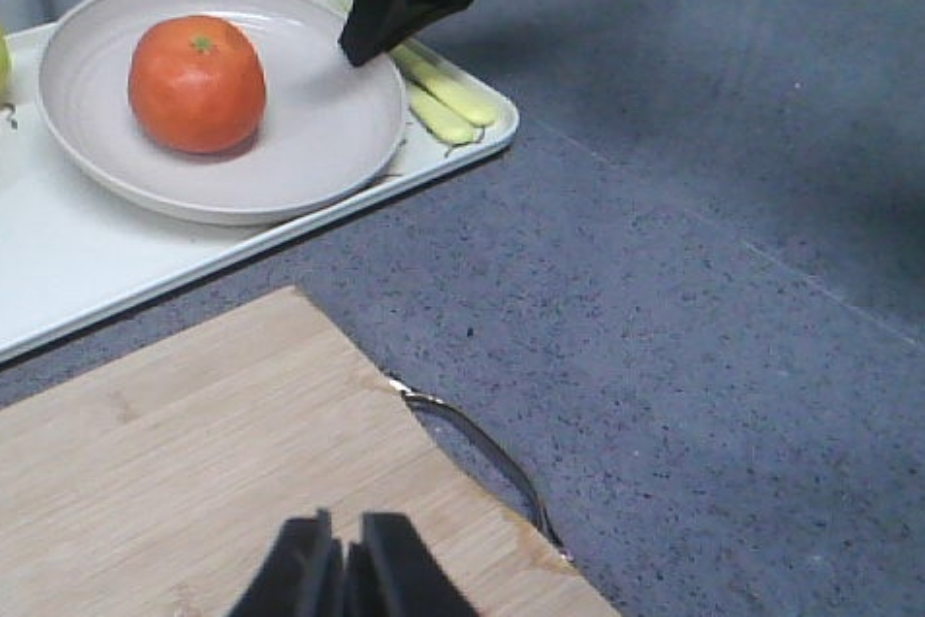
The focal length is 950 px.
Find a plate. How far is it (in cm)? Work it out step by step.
Position in the image: (332, 123)
Endpoints: (38, 72), (402, 129)
Apparent size = √((402 − 38)² + (129 − 72)²) = 368 px
Physical size ≈ 20.6 cm
Distance = focal length × physical size ÷ apparent size = 950 × 20.6 ÷ 368 = 53.2 cm
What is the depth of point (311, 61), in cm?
60.9
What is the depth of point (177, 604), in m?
0.32
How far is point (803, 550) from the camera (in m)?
0.35
